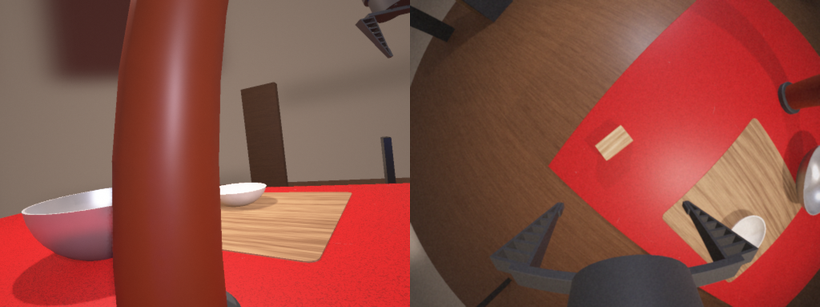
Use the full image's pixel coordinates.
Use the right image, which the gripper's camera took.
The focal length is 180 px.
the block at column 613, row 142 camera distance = 35.7cm
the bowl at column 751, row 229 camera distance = 34.2cm
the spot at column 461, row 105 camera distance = 131.7cm
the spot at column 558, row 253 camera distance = 120.0cm
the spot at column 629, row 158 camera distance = 38.8cm
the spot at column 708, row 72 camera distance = 35.1cm
